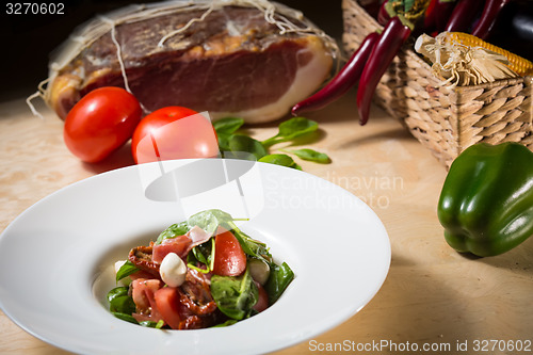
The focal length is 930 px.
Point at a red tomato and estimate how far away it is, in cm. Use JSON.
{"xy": [174, 135], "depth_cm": 84.5}
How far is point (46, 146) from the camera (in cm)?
94.2
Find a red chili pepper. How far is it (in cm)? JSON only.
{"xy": [380, 63], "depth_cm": 89.1}
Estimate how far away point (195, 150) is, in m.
0.845
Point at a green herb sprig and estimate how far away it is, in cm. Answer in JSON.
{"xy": [263, 147], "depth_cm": 90.3}
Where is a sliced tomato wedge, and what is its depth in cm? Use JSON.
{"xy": [228, 255], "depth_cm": 64.9}
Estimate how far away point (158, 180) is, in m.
0.743
